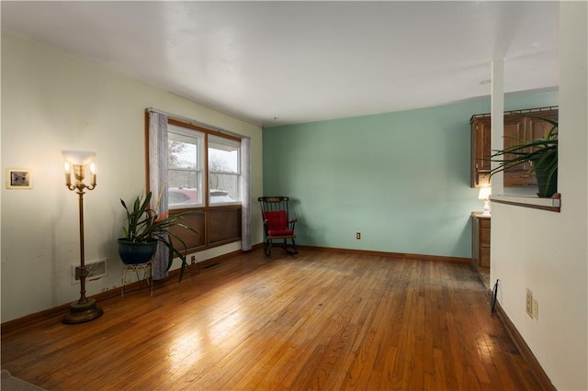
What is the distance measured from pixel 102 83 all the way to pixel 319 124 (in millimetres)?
3490

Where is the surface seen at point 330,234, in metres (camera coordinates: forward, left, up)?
(5.22, -0.69, -0.75)

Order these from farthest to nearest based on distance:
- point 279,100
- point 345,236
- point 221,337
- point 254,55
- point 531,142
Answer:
1. point 345,236
2. point 279,100
3. point 254,55
4. point 221,337
5. point 531,142

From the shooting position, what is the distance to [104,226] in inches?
117

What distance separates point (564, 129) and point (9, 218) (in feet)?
12.7

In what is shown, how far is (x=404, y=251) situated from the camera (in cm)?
464

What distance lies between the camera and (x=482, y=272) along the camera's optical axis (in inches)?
141

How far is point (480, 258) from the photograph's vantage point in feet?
11.8

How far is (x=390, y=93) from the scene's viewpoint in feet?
12.5

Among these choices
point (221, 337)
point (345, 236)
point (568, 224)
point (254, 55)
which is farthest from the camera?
point (345, 236)

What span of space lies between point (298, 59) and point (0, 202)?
2.88 meters

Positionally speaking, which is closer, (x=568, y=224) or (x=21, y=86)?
(x=568, y=224)

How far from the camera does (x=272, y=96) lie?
391 cm

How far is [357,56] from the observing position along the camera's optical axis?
2.72 m

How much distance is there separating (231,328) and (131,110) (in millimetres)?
2720

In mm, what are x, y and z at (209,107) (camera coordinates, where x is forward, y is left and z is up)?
(4363, 1358, 1402)

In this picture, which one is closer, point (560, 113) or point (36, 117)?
point (560, 113)

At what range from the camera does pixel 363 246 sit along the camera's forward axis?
4941 mm

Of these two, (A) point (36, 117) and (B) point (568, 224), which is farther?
(A) point (36, 117)

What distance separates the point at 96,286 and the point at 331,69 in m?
3.44

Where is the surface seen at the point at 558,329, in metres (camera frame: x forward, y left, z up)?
(1.41, -1.36, -0.69)

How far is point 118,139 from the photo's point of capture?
3115 millimetres

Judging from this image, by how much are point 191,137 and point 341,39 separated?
269 centimetres
